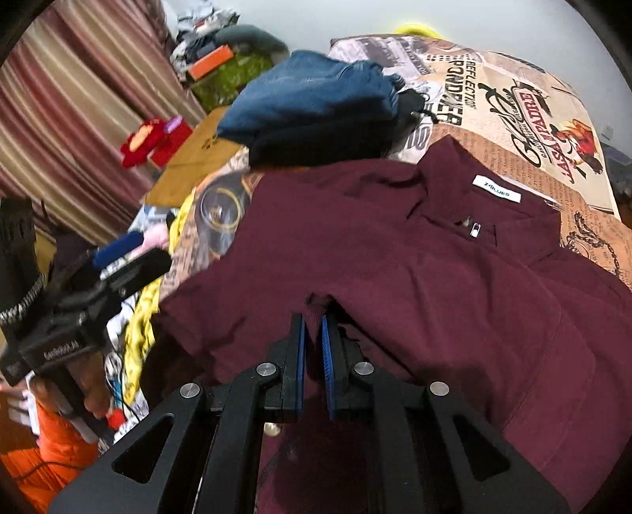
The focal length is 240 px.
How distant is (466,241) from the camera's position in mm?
183

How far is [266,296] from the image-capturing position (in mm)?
221

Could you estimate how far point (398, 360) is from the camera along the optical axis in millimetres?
127

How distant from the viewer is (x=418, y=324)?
135 mm

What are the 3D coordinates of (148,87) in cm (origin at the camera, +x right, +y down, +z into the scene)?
(-107.5, -116.1, 103.6)

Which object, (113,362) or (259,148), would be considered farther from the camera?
(113,362)

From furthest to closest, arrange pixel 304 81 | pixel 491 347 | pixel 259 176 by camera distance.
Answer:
pixel 259 176 → pixel 304 81 → pixel 491 347

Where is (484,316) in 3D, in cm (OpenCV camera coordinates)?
(12.3, 3.8, 13.4)

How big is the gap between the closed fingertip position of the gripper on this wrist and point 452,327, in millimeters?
90

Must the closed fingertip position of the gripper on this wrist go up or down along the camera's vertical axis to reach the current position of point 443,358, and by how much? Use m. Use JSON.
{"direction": "down", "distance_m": 0.020}

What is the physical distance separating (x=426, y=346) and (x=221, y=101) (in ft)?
5.63

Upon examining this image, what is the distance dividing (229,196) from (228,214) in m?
0.03

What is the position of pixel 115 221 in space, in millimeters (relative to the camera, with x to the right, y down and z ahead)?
(-1346, -279, 1279)

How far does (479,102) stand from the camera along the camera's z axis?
314 mm

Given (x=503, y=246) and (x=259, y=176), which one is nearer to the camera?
(x=503, y=246)

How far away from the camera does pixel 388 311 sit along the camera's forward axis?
13.9 centimetres

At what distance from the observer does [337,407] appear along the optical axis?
6.1 cm

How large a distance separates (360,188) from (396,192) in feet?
0.13

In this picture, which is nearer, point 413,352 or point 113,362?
point 413,352

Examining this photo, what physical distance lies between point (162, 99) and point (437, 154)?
5.820 ft

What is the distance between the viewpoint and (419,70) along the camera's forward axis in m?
0.39

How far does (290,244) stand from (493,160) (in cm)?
28.3

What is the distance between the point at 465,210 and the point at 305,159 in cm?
22.8

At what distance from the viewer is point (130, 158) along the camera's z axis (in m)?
0.82

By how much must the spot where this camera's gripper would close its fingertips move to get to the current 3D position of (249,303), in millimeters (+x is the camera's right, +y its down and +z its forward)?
(-57, 3, 91)

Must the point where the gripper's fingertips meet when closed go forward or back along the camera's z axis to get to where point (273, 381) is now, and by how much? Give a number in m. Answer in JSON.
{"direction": "back", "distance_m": 0.059}

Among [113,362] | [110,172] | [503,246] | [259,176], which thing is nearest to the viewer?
[503,246]
